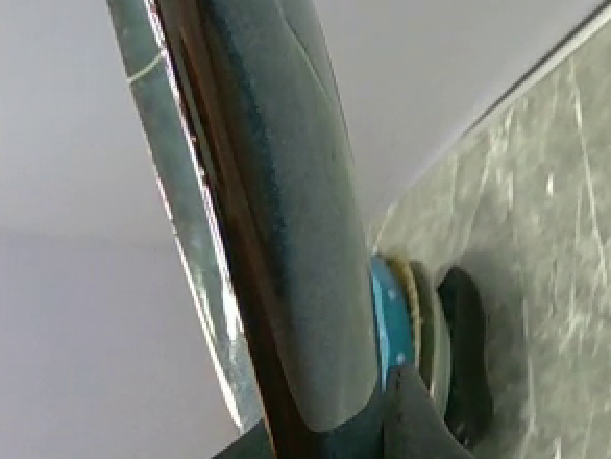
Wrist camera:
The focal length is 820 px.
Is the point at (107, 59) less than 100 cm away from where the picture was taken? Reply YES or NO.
YES
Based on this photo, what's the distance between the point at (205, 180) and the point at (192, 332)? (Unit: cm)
About 98.2 cm
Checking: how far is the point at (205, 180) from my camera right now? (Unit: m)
About 0.081 m
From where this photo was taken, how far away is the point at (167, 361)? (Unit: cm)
About 102.6 cm
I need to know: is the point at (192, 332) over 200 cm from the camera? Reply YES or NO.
NO
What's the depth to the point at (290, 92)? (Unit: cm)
About 8.9 cm
